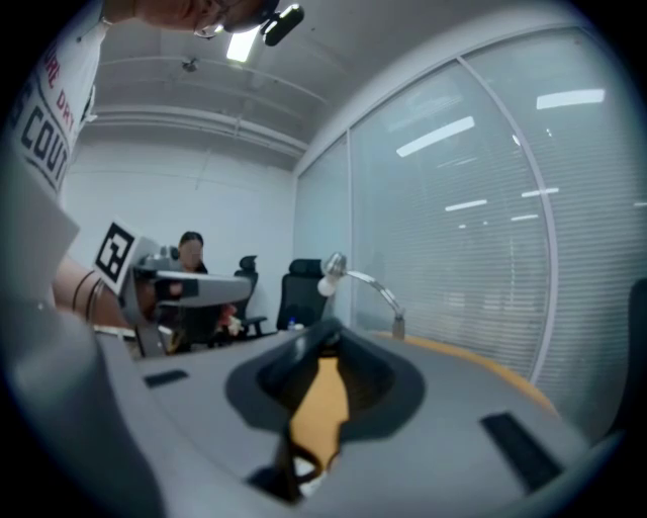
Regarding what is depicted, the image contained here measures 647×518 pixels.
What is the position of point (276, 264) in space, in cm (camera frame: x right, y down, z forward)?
(-68.6, 13.3, 202.8)

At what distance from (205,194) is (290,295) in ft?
5.583

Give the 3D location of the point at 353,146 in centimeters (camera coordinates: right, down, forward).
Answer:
(23.4, -94.7, 115.1)

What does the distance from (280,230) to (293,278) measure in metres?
0.974

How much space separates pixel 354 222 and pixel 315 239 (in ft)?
1.805

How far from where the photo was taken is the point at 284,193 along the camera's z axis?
7.156 feet

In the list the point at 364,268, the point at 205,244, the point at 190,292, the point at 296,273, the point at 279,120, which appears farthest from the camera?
the point at 279,120

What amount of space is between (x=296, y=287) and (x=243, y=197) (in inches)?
57.92

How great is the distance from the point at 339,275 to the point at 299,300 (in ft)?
3.300

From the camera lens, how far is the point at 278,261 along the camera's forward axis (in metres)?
2.044

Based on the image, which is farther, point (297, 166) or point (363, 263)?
point (297, 166)

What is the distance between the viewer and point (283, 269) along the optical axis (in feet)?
6.810

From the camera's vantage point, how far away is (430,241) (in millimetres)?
656

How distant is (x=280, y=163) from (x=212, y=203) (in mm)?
1227

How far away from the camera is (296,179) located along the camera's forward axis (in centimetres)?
210.6

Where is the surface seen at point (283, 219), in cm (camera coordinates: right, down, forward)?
(-62.4, -52.3, 213.8)

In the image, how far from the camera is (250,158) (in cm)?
192.7

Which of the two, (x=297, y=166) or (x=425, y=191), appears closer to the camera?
(x=425, y=191)

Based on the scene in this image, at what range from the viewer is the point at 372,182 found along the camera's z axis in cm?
97.1

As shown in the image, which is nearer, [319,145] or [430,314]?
[430,314]

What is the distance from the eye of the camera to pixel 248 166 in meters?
1.905

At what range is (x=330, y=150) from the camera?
1446 mm

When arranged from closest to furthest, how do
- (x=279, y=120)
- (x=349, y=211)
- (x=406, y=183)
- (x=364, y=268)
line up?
(x=406, y=183)
(x=364, y=268)
(x=349, y=211)
(x=279, y=120)
